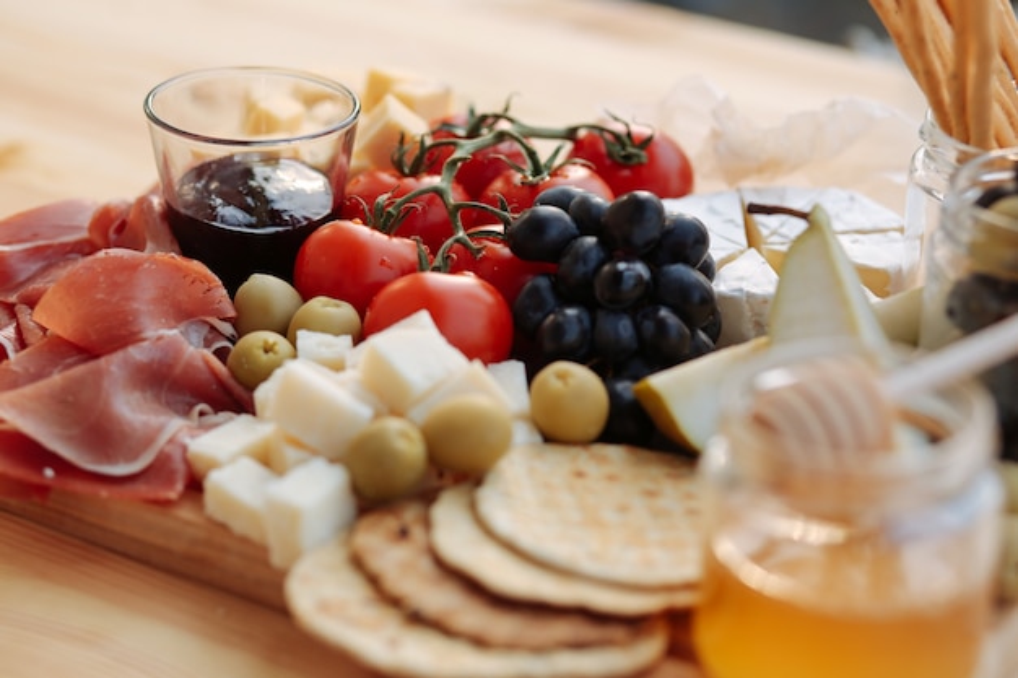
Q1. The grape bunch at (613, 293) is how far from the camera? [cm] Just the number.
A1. 56.1

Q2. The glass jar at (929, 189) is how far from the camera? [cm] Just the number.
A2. 61.9

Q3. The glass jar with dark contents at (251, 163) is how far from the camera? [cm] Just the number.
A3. 63.4

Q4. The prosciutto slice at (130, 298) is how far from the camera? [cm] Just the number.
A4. 58.5

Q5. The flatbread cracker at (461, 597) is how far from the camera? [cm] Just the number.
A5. 48.7

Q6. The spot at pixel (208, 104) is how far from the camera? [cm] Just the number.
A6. 67.2

